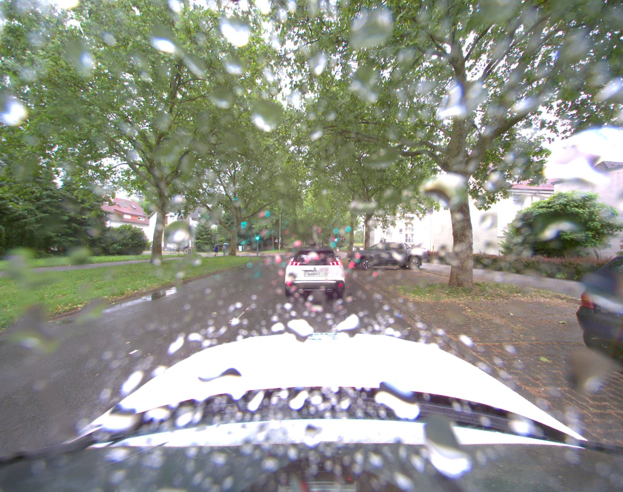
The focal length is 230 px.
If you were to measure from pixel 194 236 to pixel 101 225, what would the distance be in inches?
977

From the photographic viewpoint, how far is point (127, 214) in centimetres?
5605

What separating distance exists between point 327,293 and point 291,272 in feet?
3.78

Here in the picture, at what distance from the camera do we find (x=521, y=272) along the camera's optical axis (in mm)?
12580

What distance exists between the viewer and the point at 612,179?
46.2 feet

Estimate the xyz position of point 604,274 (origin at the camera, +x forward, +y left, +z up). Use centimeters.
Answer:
(298, -369, -38)

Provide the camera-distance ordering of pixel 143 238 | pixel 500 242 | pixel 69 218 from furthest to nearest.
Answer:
pixel 143 238 → pixel 69 218 → pixel 500 242

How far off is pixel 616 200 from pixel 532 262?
8086 millimetres

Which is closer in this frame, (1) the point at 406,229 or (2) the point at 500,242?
(2) the point at 500,242

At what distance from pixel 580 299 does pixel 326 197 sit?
28483mm

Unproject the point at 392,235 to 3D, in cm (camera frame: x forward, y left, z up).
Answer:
(5297, -1735, 211)

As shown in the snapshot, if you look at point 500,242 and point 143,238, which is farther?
point 143,238

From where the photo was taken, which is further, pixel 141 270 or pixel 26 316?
pixel 141 270

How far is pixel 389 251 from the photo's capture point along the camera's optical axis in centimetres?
1520

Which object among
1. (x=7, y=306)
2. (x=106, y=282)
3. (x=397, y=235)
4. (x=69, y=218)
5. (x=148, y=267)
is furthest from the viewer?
(x=397, y=235)

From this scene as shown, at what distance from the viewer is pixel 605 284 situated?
2.98 m

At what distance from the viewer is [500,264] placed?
45.4 ft

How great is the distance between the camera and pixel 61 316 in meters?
5.06

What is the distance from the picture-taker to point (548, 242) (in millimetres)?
13376

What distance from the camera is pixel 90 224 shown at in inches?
997

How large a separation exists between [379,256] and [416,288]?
7375 mm

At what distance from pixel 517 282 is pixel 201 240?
50.8m

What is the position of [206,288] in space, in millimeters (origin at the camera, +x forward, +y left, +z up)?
(8350, 3918, -1567)
